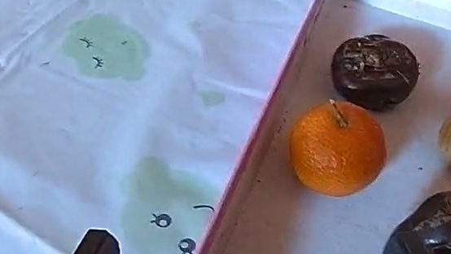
(1) How wide is the orange fruit at (x=337, y=142) where the fingers would close on it, in centimetres?
Solution: 3.9 centimetres
(2) I'd like to know the distance between the orange fruit at (x=337, y=142) and the dark fruit at (x=374, y=72). I need it in centimetres.
Solution: 6.5 centimetres
(3) Find the distance between the orange fruit at (x=337, y=142) and the camera. I need it in centimetres.
Solution: 18.9 centimetres
